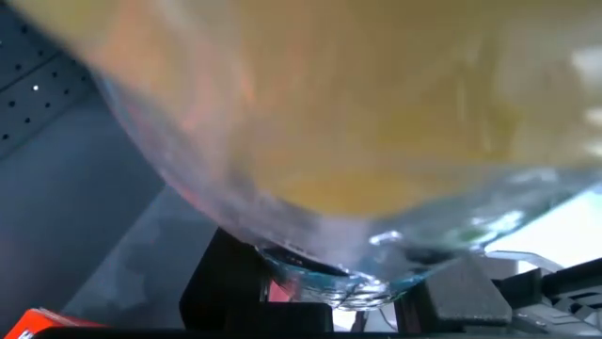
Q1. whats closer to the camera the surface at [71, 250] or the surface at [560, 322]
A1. surface at [71, 250]

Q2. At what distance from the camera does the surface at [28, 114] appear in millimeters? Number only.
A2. 297

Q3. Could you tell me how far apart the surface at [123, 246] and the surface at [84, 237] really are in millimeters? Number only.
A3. 35

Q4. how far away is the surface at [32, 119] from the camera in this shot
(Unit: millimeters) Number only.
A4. 302

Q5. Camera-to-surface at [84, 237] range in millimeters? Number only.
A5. 269

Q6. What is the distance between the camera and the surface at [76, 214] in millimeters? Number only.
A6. 280

